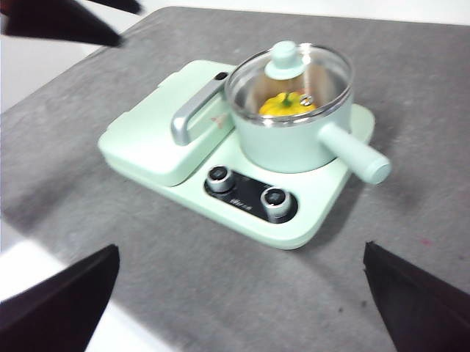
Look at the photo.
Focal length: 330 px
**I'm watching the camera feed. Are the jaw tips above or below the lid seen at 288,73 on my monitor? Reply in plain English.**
In the 2D image, the jaw tips are below the lid seen at 288,73.

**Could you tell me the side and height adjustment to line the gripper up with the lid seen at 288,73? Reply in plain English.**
Move 5.4 cm right and 4.3 cm up.

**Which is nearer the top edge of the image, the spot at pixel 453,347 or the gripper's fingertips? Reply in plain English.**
The gripper's fingertips are nearer the top of the image than the spot at pixel 453,347.

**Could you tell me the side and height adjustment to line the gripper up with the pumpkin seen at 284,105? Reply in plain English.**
Move 5.6 cm right and 0.2 cm up.

